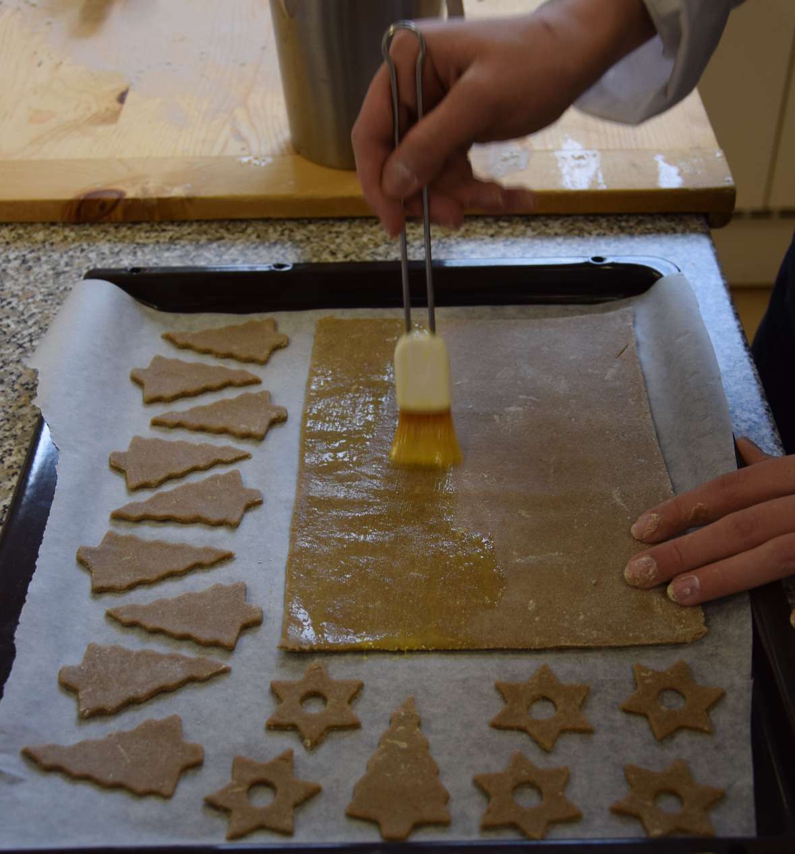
### What is the longest measurement of the brown cookie dough at (x=127, y=757)?
Approximately 9 centimetres

### Is the rolled dough sheet at (x=487, y=506) small enough across to fit a 11 centimetres opening? (yes/no)
No

### What is the Euclidean distance between the metal wire handle loop at (x=425, y=192) and the star cookie with hole at (x=677, y=787)?
Approximately 33 centimetres

### For my depth test, please say which of the metal wire handle loop at (x=425, y=192) and the star cookie with hole at (x=677, y=787) is the farther object.
The metal wire handle loop

